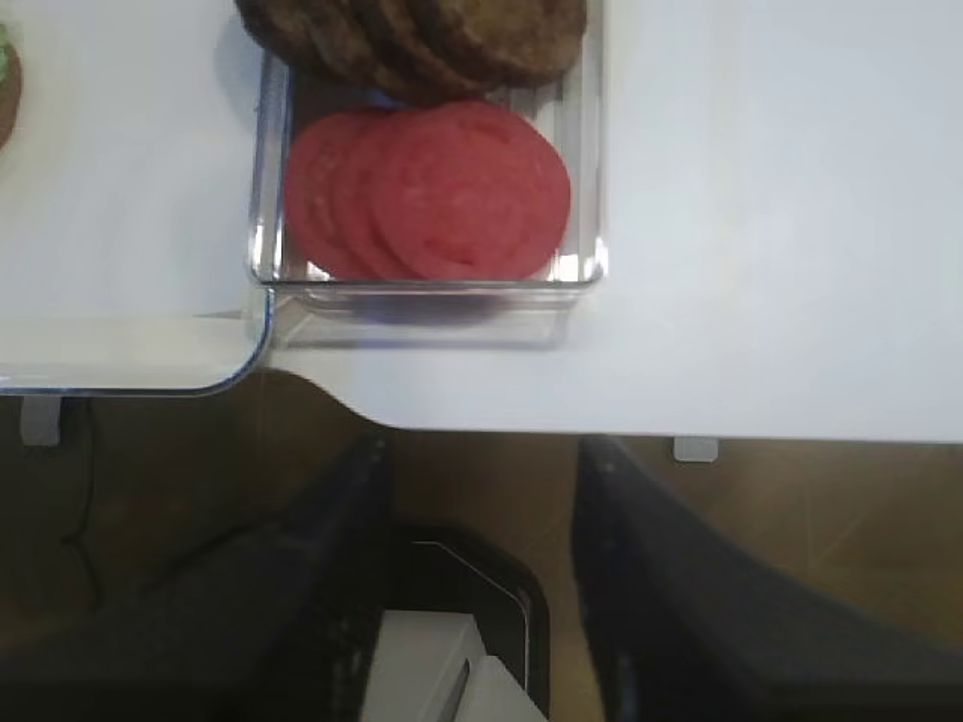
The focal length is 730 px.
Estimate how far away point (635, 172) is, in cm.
32.0
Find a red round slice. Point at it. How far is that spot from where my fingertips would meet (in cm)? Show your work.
Where the fingertips would meet: pixel (484, 541), depth: about 11.9 cm
Red round slice: pixel (473, 188), depth: about 29.0 cm
Forward = object depth - fingertip depth = 29.0 - 11.9 = 17.1 cm
Right of the fingertips: about -0.5 cm
Down from the fingertips: about -9.2 cm
Straight-line distance = sqrt(forward^2 + right^2 + down^2) = sqrt(17.1^2 + (-0.5)^2 + (-9.2)^2) = 19.4 cm
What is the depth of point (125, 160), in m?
0.332
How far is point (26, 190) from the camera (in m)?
0.332
